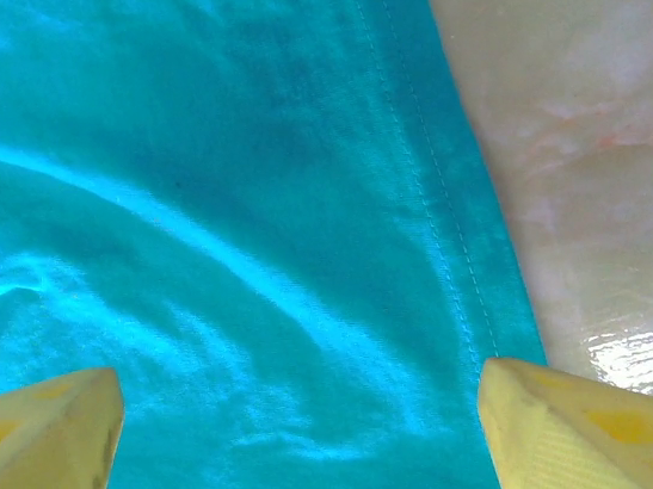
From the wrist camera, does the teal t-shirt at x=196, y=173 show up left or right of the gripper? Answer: left
